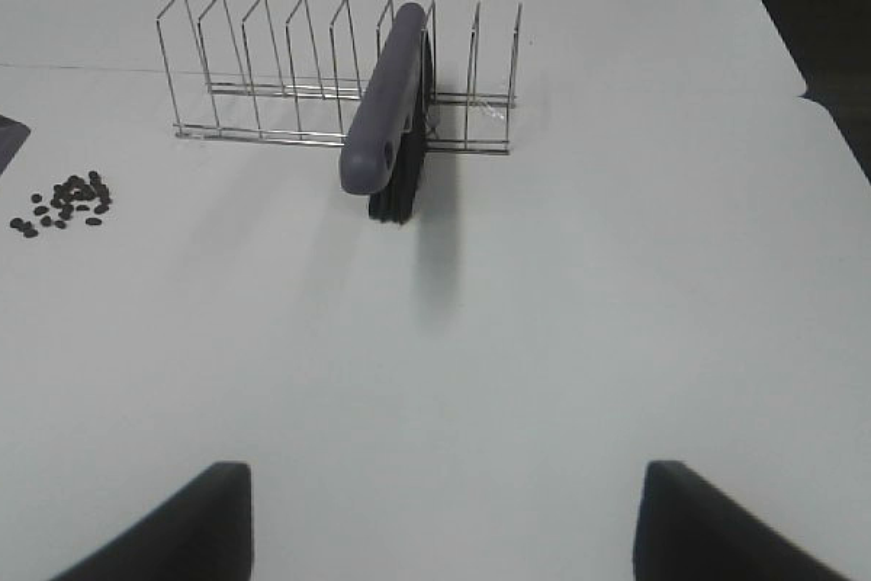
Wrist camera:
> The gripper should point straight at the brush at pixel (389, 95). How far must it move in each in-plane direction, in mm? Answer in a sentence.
Relative to where the gripper currently aims, the brush at pixel (389, 95) lies 27 mm left and 42 mm up.
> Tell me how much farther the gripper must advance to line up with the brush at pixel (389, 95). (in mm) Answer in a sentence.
In the pointing direction, the distance still to close between the jaws and the brush at pixel (389, 95) is 387 mm.
